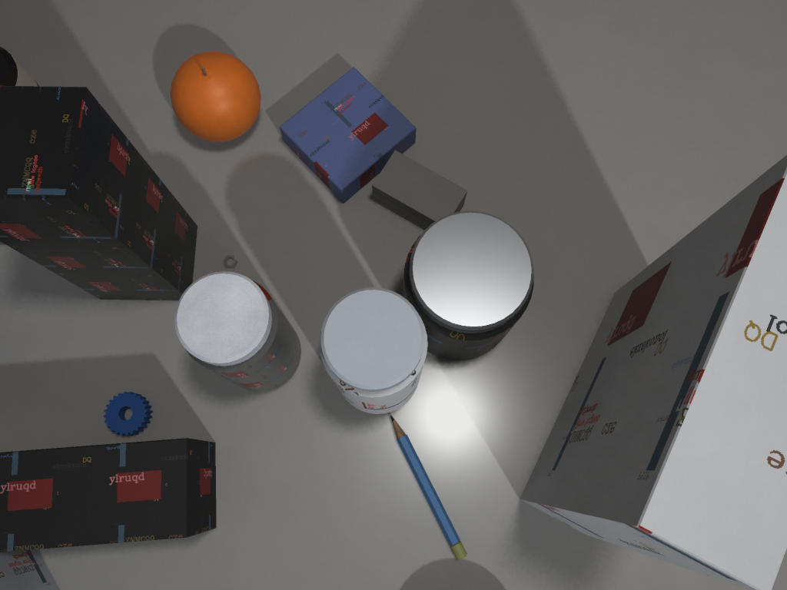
camera range to the box at (88, 199) (millimetres) = 375
depth order the gear at (119, 412) vs the jar at (374, 349) - farther = gear
range to the point at (226, 585) (millimetres) = 513
the point at (666, 267) depth from viewpoint (millimetres) = 437
camera depth of the point at (338, 319) (millimetres) = 407
camera-to-point at (386, 144) distance (millimetres) = 570
line length the box at (88, 199) to the gear at (119, 412) (millimetres) = 217
measured depth of the point at (652, 454) (millimetres) = 296
